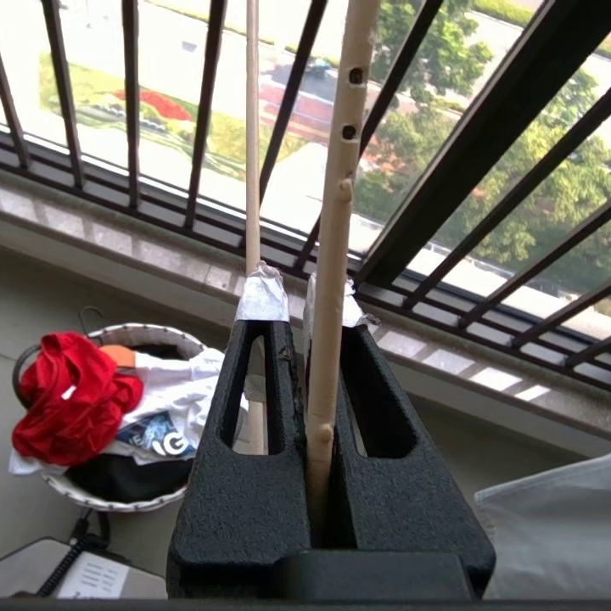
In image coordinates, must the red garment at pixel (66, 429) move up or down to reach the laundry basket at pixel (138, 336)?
up

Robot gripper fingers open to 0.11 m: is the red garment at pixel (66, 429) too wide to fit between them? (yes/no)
yes

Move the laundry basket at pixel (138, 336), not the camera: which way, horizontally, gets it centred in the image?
right

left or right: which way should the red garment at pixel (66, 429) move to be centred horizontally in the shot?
right

